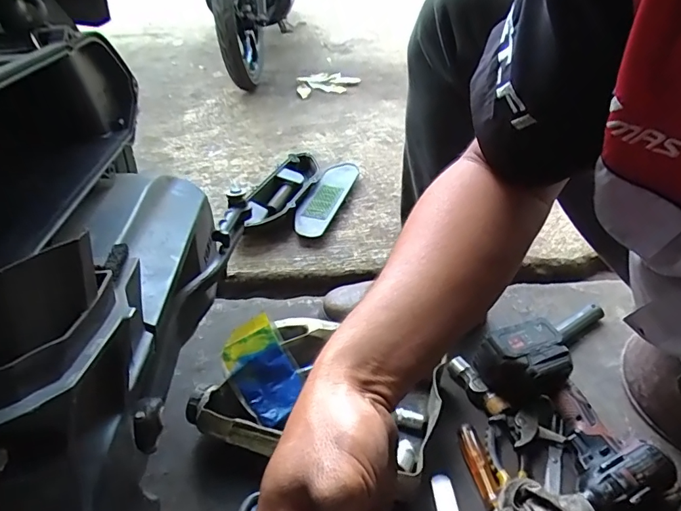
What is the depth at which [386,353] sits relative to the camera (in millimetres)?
292

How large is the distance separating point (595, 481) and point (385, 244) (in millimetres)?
610

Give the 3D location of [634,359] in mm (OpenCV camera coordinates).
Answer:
(436, 154, 672)

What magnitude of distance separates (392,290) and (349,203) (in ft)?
2.800

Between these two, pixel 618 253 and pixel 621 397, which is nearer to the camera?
pixel 618 253

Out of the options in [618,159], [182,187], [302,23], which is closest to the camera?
[618,159]

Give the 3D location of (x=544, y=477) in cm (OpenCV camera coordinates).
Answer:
(26.4, 28.9, 58.9)

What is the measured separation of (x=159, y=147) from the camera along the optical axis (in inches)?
55.80

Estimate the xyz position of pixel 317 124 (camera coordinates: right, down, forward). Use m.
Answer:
(-0.077, -0.438, 1.517)

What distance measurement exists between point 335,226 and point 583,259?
22.23 inches

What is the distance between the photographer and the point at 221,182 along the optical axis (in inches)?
50.08

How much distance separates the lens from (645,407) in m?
0.630

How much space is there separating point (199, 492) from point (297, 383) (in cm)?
18.3

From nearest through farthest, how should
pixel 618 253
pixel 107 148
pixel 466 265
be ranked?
pixel 466 265, pixel 107 148, pixel 618 253

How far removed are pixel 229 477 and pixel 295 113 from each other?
4.281 feet

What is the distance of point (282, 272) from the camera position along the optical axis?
3.145 feet

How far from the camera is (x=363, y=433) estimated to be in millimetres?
239

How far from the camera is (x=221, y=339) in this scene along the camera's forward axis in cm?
77.5

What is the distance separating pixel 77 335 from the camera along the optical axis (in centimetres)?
20.2

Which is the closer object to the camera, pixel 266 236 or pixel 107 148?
pixel 107 148

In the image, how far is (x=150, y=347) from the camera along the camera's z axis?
262mm

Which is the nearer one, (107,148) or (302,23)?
(107,148)

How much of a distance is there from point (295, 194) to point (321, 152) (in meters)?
0.342
